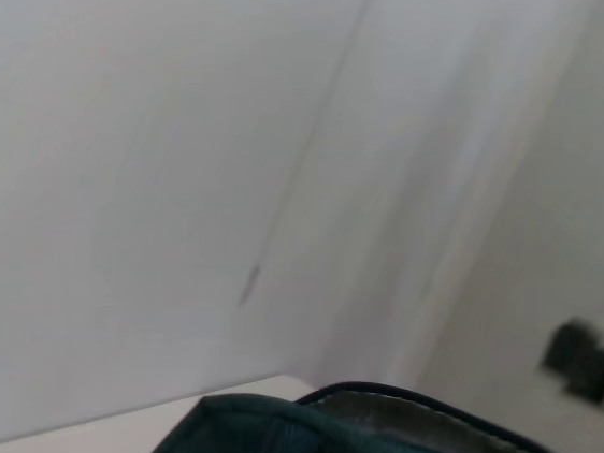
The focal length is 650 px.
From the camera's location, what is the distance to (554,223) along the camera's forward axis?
1570mm

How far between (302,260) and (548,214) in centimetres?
103.1

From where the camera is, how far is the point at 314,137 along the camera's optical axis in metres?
0.638

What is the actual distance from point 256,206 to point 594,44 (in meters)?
1.304

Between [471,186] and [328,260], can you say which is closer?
[328,260]

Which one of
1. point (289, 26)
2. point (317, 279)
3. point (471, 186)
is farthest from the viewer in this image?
point (471, 186)

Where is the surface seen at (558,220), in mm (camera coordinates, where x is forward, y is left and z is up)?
(1566, -612, 14)

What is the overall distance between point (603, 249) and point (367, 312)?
0.773 m

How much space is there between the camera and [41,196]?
38.7cm

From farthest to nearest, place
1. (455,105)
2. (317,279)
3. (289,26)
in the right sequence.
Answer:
(455,105), (317,279), (289,26)

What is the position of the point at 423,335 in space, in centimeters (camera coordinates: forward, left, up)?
(148.0, -27.7, -24.8)

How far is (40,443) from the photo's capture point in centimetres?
47.6

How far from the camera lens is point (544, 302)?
5.098 feet

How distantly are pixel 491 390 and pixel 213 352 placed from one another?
110.4cm

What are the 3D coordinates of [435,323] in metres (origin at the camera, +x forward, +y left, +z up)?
(1.549, -0.318, -0.232)

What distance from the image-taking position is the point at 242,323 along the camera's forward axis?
679mm

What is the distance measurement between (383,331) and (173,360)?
63.5 centimetres

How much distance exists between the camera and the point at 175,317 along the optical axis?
564 millimetres

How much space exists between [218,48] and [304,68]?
0.123 m

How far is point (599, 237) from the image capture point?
1.528 m

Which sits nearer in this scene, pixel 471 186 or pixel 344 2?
pixel 344 2

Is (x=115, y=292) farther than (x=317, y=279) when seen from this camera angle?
No

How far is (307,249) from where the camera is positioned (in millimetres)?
737
